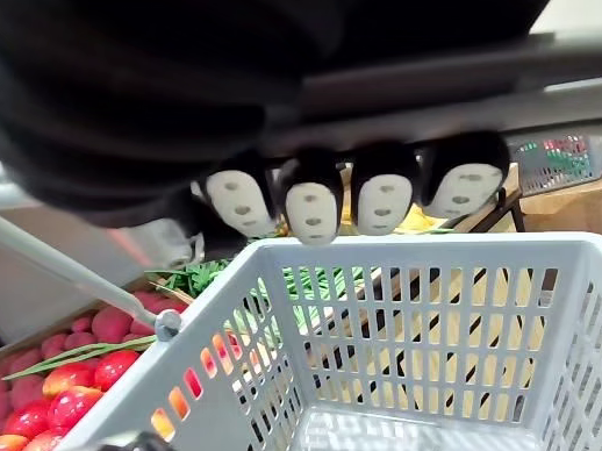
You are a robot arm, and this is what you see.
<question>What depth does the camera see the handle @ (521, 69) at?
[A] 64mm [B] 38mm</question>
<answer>A</answer>
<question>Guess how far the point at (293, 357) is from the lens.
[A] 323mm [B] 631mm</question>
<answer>A</answer>
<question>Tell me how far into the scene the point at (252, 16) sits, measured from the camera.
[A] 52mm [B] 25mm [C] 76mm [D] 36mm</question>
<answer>A</answer>
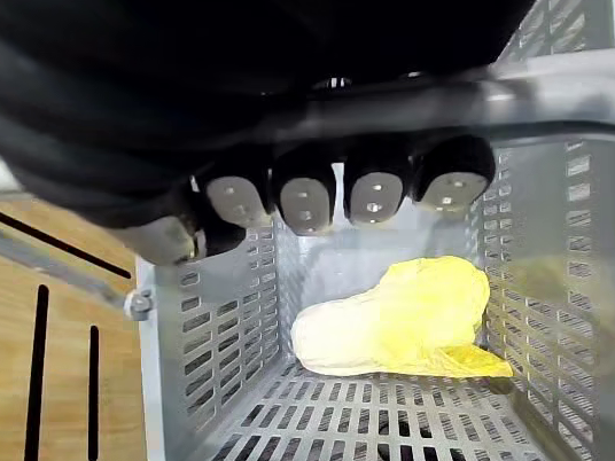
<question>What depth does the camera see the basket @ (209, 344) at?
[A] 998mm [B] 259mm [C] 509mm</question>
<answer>B</answer>
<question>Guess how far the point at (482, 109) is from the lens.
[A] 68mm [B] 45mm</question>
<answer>A</answer>
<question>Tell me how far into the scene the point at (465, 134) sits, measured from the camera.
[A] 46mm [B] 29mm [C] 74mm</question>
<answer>C</answer>
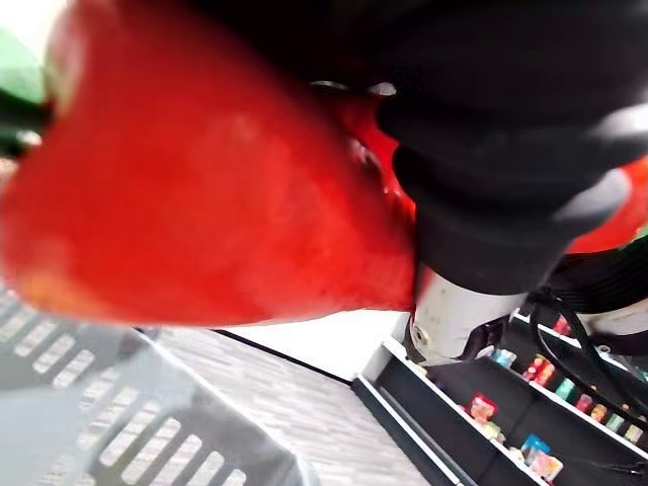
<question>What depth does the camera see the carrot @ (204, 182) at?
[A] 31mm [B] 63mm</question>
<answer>B</answer>
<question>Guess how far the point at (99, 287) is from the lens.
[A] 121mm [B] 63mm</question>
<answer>B</answer>
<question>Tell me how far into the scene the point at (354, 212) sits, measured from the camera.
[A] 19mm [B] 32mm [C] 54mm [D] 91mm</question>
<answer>D</answer>
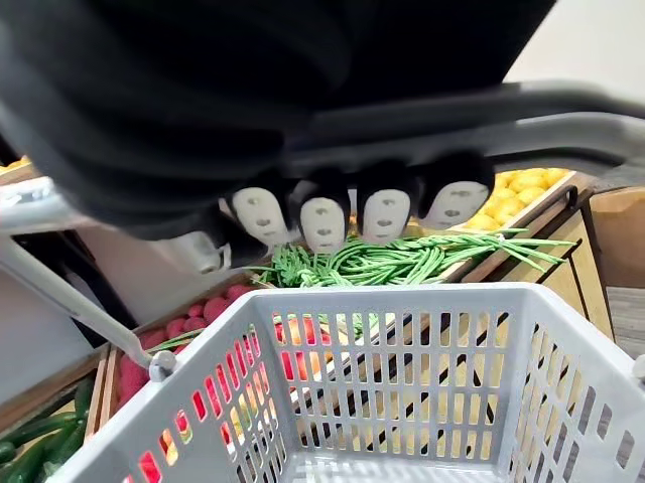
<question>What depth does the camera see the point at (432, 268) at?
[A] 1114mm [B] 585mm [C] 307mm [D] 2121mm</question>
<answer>B</answer>
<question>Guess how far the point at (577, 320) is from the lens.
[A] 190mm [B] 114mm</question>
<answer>A</answer>
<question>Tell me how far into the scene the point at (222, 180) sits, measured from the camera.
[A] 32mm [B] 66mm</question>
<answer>B</answer>
